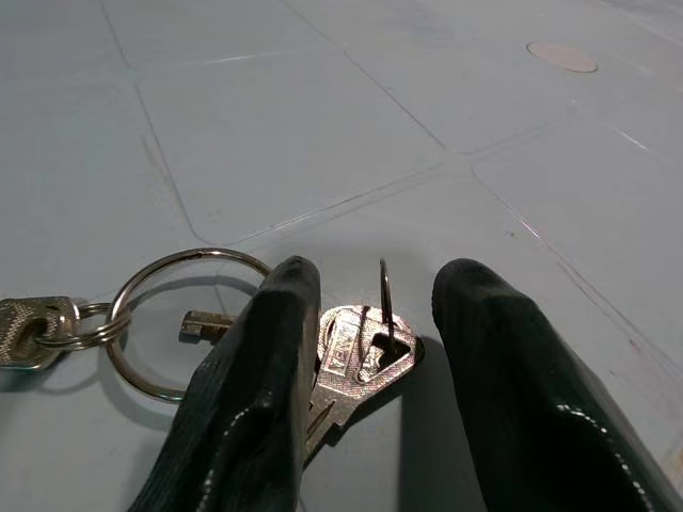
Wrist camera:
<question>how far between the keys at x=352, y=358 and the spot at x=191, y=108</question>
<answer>12 centimeters</answer>
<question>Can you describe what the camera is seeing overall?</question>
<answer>Two dark gripper fingers reach over a pale grey surface marked with thin lines. Metal keys and a large round ring lie on the surface, with one key partly hidden behind the left finger. A small pinkish round patch is visible farther away.</answer>
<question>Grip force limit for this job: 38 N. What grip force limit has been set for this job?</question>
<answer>The grip force limit is 38 N.</answer>
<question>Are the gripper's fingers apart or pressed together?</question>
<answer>The fingers are apart, with a gap between them.</answer>
